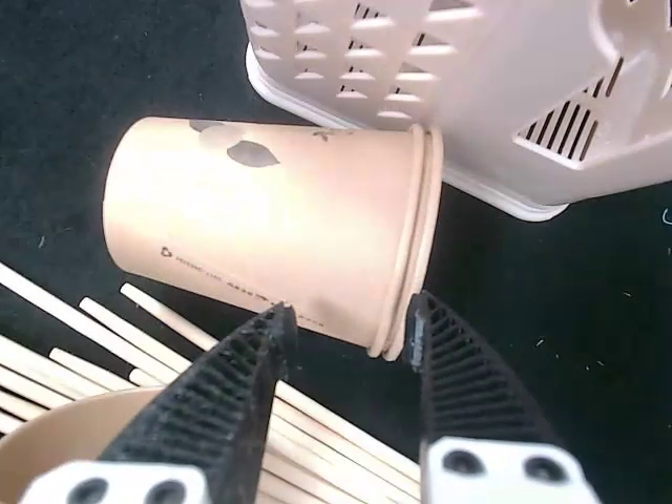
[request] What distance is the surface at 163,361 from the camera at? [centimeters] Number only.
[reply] 17.4
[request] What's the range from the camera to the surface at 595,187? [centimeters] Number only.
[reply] 14.8
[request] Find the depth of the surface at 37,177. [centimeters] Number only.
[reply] 17.7
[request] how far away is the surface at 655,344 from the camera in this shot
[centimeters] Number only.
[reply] 19.4
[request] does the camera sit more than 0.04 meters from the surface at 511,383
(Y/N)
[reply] Y
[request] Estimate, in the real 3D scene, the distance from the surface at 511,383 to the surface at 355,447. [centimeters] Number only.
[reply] 10.0
